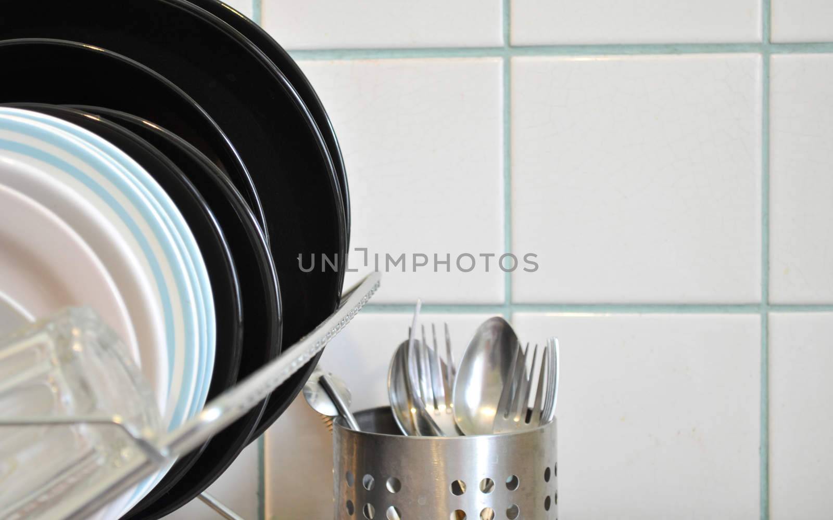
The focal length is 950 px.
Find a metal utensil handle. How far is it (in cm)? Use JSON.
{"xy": [338, 401], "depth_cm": 52.6}
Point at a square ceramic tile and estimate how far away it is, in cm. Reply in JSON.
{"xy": [636, 177], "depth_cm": 60.5}
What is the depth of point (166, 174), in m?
0.40
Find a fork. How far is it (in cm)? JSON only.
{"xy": [437, 380], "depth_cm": 54.1}
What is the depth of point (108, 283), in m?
0.36
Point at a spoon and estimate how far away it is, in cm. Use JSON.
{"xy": [484, 376], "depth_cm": 53.8}
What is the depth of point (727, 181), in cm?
60.5
